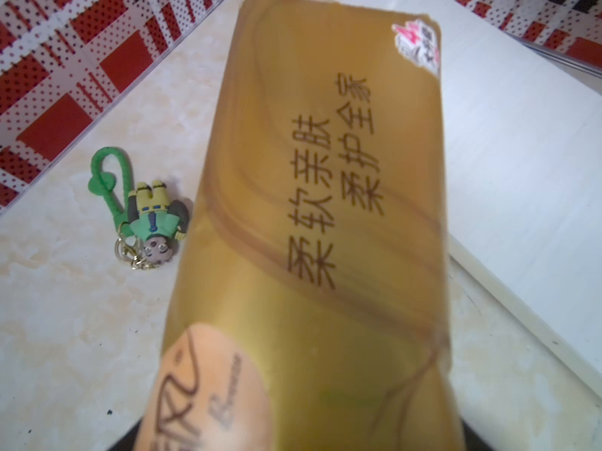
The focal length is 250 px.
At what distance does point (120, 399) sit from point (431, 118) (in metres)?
0.249

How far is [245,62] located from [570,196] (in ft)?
0.749

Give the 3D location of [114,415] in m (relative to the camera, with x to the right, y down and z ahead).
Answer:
(-0.132, 0.125, 0.178)

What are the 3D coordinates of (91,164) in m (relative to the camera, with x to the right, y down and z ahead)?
(-0.198, -0.054, 0.236)

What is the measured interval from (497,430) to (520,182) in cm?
16.8

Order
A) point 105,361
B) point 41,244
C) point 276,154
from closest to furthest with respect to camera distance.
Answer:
point 276,154 → point 105,361 → point 41,244

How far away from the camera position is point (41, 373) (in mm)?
184

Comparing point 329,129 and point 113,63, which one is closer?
point 329,129

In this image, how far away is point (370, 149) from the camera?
72 mm

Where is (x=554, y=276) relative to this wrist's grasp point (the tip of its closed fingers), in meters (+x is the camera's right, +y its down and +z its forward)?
(0.157, -0.020, 0.062)

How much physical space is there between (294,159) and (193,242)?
34 millimetres

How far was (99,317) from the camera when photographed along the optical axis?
19.9cm

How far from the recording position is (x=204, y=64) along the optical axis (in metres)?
0.293

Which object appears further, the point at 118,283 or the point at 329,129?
the point at 118,283

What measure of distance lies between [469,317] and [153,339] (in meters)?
0.254

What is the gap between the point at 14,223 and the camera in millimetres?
220

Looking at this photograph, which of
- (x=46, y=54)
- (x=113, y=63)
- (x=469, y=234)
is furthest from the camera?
(x=113, y=63)

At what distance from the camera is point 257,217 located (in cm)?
6.0

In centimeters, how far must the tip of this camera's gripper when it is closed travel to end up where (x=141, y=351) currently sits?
16.0

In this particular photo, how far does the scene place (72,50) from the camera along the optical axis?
0.869 feet

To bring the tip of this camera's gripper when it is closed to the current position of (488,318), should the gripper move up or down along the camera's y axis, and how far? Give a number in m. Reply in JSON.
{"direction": "down", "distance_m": 0.023}

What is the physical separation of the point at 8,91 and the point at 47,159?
0.073m

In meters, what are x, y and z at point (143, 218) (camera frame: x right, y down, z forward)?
(-0.130, -0.006, 0.207)

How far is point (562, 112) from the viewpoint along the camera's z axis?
0.204m

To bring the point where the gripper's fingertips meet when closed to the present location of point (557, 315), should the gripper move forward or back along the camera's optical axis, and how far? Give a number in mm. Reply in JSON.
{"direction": "forward", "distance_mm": 55}

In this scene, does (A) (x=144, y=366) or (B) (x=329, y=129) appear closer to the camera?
(B) (x=329, y=129)

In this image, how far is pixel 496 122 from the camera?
19.7cm
